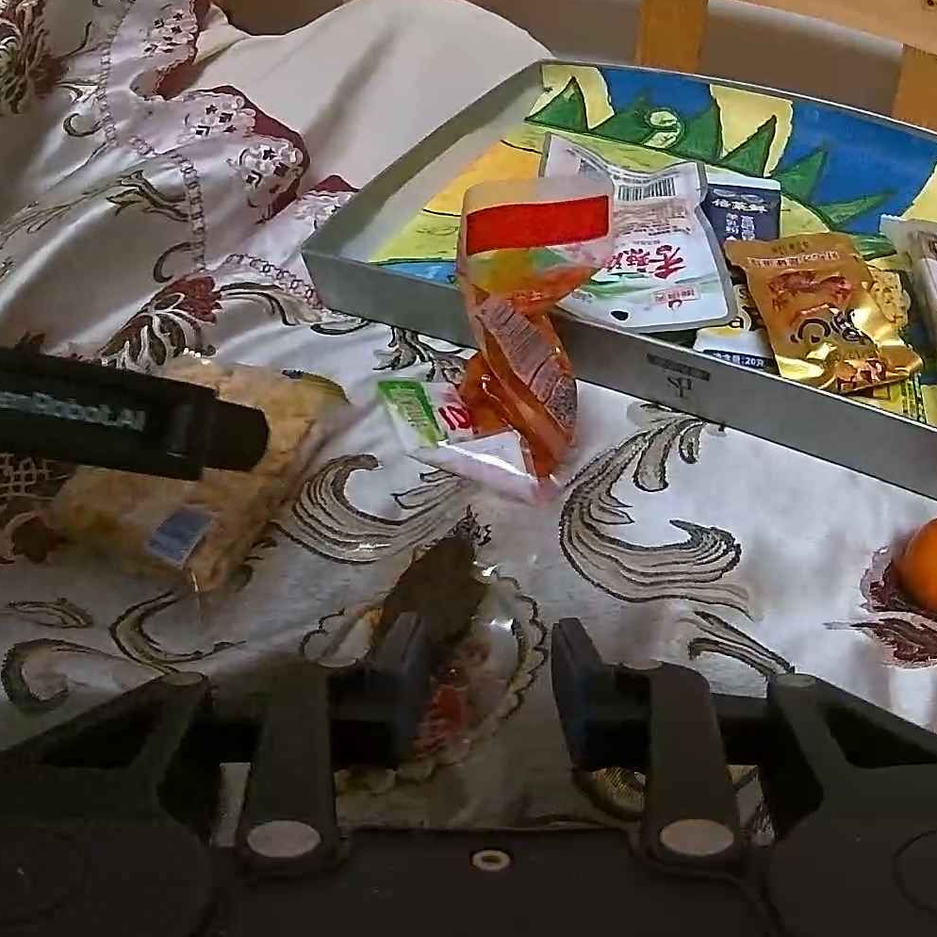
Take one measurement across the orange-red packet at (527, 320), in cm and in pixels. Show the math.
Actual size ≈ 8.6 cm
Edges: (516, 434), (541, 177)
Size in the image = √((541 − 516)² + (434 − 177)²) = 258 px
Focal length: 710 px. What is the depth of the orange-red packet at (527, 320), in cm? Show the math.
Depth = focal length × actual size ÷ size in the image = 710 × 8.6 ÷ 258 = 23.7 cm
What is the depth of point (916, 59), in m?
0.348
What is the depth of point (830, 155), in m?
0.356
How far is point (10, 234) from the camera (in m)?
0.296
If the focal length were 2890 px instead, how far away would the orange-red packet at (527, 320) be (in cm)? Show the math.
Depth = focal length × actual size ÷ size in the image = 2890 × 8.6 ÷ 258 = 96.3 cm
